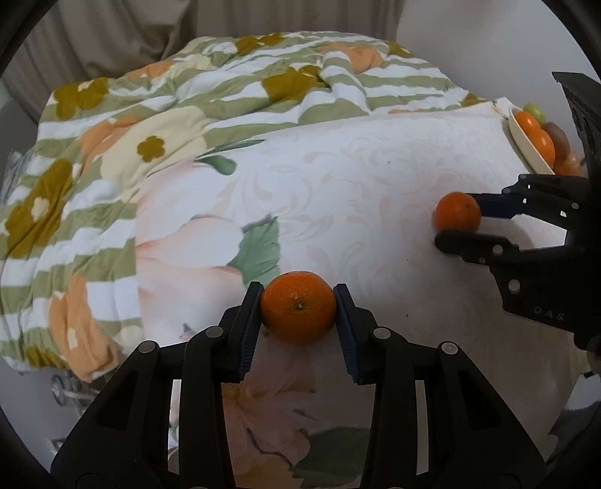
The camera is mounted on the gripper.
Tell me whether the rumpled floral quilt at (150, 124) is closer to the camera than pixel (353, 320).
no

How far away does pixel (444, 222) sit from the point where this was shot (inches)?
about 5 inches

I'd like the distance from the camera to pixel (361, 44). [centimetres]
about 71 centimetres

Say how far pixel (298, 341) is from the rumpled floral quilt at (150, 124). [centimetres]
about 56 centimetres

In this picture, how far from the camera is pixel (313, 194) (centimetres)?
about 16 centimetres

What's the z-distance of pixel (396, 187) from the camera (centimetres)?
about 17 centimetres

